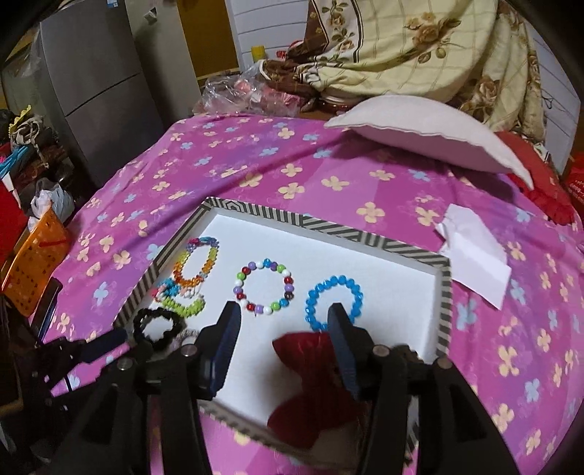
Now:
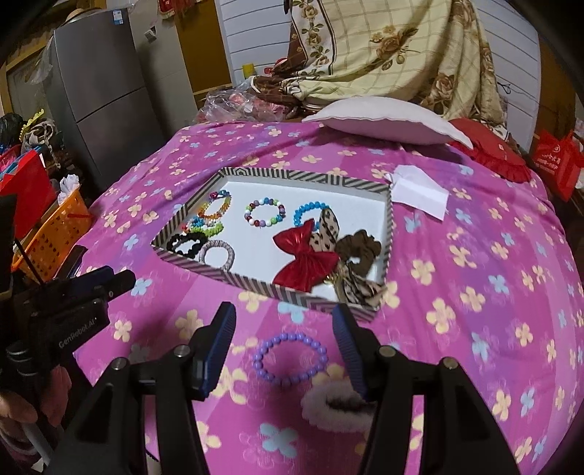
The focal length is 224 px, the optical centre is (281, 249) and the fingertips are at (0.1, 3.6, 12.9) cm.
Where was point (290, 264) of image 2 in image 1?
[295, 400]
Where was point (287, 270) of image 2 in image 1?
[289, 410]
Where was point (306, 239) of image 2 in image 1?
[321, 355]
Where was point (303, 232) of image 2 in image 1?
[317, 342]
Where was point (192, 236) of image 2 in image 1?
[164, 313]
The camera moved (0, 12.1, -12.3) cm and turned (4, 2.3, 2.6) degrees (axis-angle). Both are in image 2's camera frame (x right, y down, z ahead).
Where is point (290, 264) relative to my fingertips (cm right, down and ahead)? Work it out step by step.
Match in image 1: (295, 400)
Lens distortion: too large to triangulate
Depth by eye ≈ 27.3 cm
Right of the camera = (x − centre x) × depth ÷ focal length = (290 − 281) × 27.3 ÷ 224 = 1.1 cm
Down from the camera = (y − centre y) × depth ÷ focal length = (264 − 249) × 27.3 ÷ 224 = 1.8 cm
From the fingertips = (right, down, depth) − fingertips = (1.1, 1.8, 27.3) − (0.1, 3.6, 12.9) = (1.0, -1.8, 14.4) cm
Would the fingertips close on that exact spot? no
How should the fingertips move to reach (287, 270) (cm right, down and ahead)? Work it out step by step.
Match in image 1: (289, 410)
Lens distortion: too large to triangulate
Depth by eye ≈ 27.0 cm
Right of the camera = (x − centre x) × depth ÷ focal length = (287 − 281) × 27.0 ÷ 224 = 0.7 cm
Down from the camera = (y − centre y) × depth ÷ focal length = (270 − 249) × 27.0 ÷ 224 = 2.5 cm
From the fingertips = (right, down, depth) − fingertips = (0.7, 2.5, 27.0) − (0.1, 3.6, 12.9) = (0.6, -1.1, 14.1) cm
Would the fingertips close on that exact spot? no
